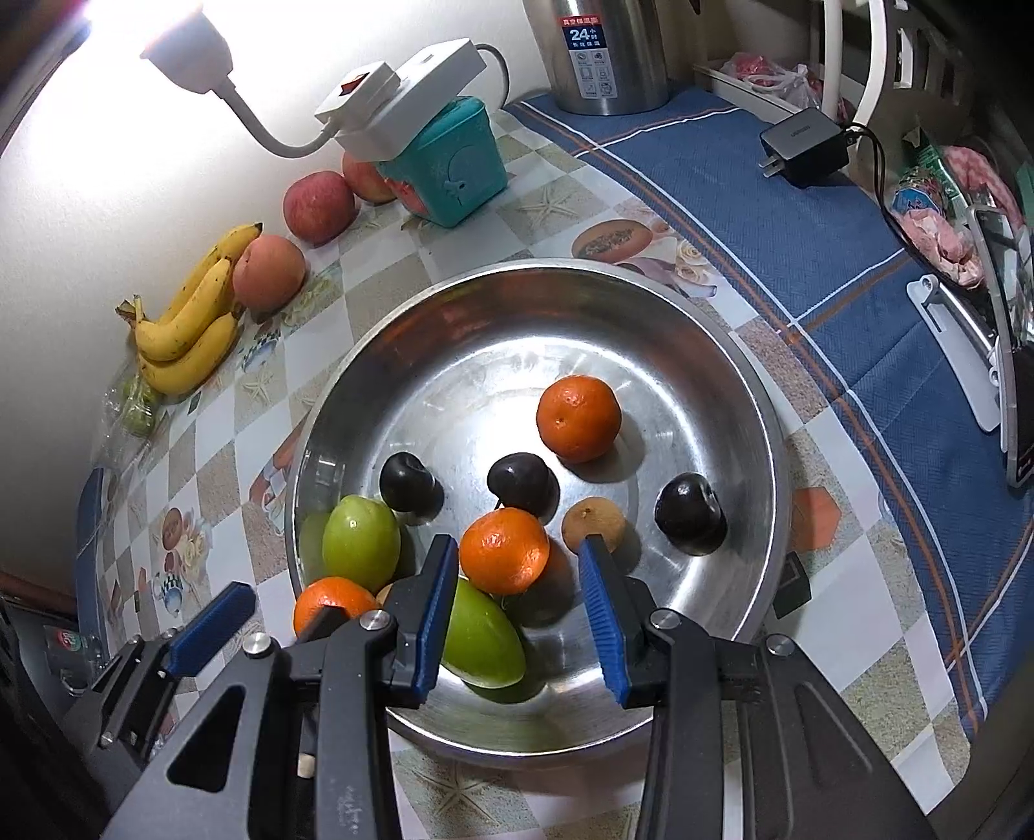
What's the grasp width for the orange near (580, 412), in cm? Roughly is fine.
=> 3 cm
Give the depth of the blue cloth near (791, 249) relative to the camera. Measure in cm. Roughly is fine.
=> 18 cm
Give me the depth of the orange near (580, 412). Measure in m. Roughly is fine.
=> 0.16 m
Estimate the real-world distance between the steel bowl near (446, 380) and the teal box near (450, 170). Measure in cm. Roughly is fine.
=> 15 cm
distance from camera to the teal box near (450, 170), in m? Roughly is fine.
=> 0.22 m
